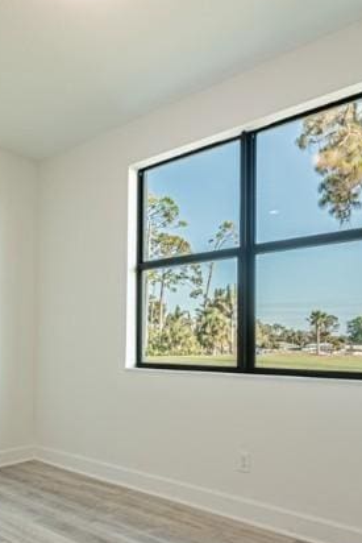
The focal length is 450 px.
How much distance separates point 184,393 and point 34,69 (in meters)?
2.33

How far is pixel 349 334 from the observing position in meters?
2.62

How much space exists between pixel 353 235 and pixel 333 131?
663 mm

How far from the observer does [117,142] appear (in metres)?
3.75

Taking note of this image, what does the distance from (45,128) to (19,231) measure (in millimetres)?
956

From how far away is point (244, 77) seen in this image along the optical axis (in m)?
3.11

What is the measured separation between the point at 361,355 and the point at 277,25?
1.84 m

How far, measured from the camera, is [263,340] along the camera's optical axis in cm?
291

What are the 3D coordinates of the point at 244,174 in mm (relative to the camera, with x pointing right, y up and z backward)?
(398, 618, -3146)

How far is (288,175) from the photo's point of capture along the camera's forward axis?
3.00m

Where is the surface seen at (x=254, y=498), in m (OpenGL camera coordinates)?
(0.44, -1.38, -2.64)

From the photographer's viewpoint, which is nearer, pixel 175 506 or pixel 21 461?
pixel 175 506

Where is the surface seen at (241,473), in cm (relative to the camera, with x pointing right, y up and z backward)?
(37, -126, -272)

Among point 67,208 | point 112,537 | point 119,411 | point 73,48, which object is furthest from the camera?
point 67,208

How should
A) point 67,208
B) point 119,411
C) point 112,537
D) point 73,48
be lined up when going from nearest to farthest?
point 112,537
point 73,48
point 119,411
point 67,208

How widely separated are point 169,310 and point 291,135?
1.42 meters

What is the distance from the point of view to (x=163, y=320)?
3.45 m

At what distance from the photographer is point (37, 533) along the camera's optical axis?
2294 millimetres

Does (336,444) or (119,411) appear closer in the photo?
(336,444)

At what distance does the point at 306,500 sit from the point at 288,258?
1409 mm

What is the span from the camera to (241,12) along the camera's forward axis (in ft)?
8.43

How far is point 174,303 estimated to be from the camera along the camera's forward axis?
3.40 metres

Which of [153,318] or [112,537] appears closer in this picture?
[112,537]
